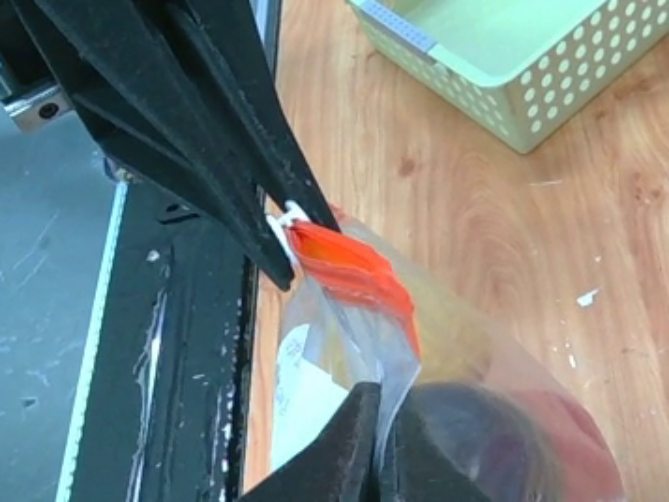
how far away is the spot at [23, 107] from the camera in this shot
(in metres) Maybe 0.224 m.
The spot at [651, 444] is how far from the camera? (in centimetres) Close to 36.9 cm.
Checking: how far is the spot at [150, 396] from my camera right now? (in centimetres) Close to 51.8 cm.
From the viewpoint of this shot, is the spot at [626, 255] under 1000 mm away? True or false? True.
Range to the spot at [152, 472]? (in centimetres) Somewhere near 48.5 cm.
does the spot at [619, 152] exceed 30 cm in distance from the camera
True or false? True.
